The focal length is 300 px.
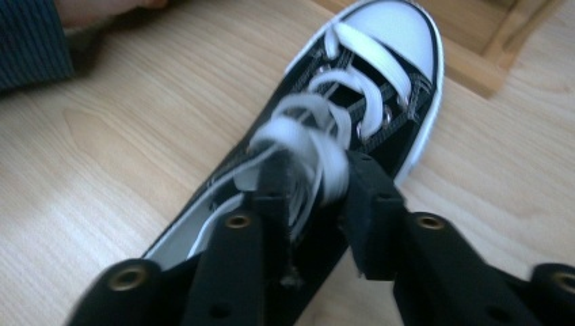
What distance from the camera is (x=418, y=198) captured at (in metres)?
0.177

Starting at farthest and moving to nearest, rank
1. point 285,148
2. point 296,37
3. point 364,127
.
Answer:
point 296,37, point 364,127, point 285,148

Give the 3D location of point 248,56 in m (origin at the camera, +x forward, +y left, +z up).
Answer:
(0.213, 0.028, 0.077)

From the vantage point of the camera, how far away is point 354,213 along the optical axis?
8.8cm

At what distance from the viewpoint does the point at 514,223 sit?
173 mm

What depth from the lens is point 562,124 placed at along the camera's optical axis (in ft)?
0.647

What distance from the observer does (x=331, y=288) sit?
158 millimetres

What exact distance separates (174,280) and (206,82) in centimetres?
16.7

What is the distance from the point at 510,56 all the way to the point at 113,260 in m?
0.288

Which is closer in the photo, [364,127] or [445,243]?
[445,243]

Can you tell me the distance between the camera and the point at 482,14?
0.735 feet

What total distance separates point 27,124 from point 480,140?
0.298m

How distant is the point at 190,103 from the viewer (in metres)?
0.199

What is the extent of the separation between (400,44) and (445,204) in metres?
0.098

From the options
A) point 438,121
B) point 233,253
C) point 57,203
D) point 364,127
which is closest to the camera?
point 233,253

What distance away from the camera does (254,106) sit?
7.82 inches

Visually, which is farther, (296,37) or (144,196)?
(296,37)

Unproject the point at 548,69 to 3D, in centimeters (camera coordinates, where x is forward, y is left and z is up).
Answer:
(21.3, -19.0, 6.7)

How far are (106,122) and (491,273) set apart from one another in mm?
215

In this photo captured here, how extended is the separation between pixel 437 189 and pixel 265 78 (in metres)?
0.134

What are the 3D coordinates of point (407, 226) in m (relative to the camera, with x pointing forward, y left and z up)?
(0.070, -0.029, -0.015)

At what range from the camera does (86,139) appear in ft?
0.620

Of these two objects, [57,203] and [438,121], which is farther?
[438,121]
